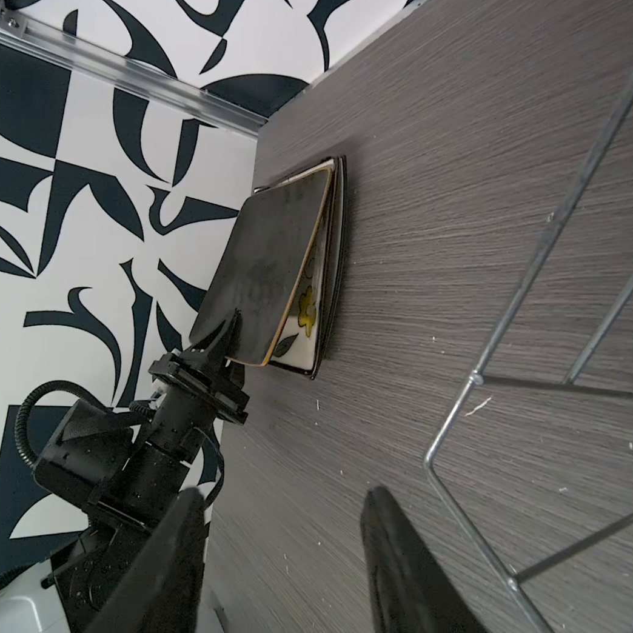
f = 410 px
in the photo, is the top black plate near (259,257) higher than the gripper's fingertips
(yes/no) yes
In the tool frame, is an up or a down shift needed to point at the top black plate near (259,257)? down
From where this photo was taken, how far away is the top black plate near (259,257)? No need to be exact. approximately 47 cm
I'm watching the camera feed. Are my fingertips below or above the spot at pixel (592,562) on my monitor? above
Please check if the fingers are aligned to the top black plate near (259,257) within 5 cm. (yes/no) no
